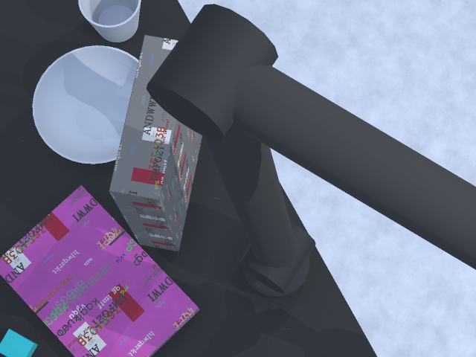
Query: Please tell me the depth of the box located at (154,160) as seen from the camera.
Result: about 1.02 meters
Query: Can you estimate how far the bowl located at (85,103) is from the box located at (154,160)?
Result: about 0.37 meters
Query: Depth of the spot at (38,310) from the viewer?
Result: about 1.26 meters
Query: Who's closer to the camera, the spot at (318,240) or the bowl located at (85,103)?
Result: the bowl located at (85,103)
